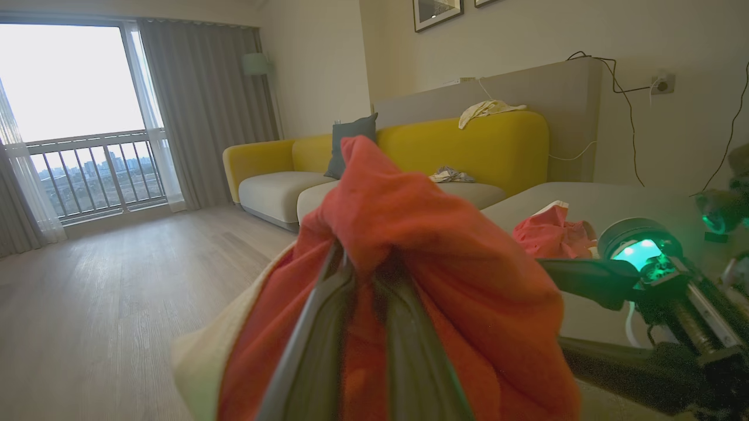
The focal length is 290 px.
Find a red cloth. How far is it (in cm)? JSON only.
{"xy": [552, 238], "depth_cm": 49.5}
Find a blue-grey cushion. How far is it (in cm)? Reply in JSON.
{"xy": [363, 127], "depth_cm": 191.2}
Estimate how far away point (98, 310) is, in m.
1.257
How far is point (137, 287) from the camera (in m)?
1.447
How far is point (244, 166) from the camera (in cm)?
269.3
